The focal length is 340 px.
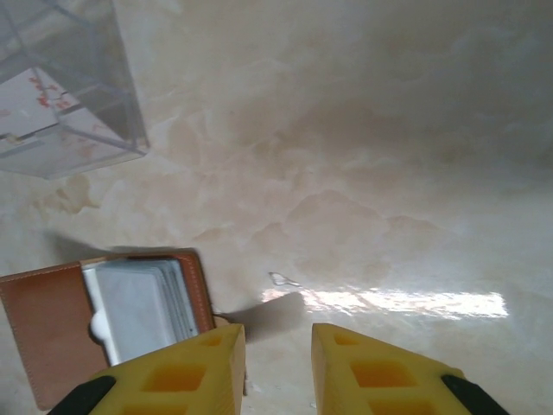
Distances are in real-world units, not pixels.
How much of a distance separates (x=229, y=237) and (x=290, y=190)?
47mm

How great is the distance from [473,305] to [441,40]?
10.4 centimetres

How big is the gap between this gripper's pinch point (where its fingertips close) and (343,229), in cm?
7.5

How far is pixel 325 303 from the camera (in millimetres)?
170

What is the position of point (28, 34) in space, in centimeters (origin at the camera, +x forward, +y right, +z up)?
(21.6, -16.0, 11.4)

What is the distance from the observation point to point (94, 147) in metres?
0.21

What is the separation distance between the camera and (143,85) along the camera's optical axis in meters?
0.19

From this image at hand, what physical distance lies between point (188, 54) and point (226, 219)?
8.5 centimetres

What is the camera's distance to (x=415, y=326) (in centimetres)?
15.2

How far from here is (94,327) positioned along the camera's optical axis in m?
0.24

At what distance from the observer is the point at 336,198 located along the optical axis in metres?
0.15

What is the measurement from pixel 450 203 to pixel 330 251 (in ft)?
0.18

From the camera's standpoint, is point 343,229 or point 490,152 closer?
point 490,152

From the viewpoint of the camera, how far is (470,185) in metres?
0.13

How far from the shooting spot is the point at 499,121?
0.12 metres

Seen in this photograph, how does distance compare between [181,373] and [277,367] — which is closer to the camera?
[181,373]

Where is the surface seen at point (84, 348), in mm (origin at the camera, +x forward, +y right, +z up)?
(243, -139, -99)

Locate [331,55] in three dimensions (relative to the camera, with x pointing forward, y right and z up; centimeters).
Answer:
(13.9, 2.2, 6.4)

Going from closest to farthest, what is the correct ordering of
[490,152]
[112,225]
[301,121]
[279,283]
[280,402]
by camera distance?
[490,152], [301,121], [279,283], [280,402], [112,225]

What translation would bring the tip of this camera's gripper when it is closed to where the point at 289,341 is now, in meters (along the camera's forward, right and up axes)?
(0.093, 0.007, -0.036)

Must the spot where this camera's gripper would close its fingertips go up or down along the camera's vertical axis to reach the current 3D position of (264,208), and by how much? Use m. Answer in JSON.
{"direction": "up", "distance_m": 0.037}

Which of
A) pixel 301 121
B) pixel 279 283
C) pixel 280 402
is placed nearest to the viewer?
pixel 301 121

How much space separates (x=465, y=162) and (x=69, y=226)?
0.26 metres

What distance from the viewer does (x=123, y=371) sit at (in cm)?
6.5

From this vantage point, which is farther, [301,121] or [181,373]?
[301,121]

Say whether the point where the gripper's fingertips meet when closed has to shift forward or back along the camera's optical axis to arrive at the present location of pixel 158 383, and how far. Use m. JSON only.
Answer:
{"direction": "back", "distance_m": 0.025}

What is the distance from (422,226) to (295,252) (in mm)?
61
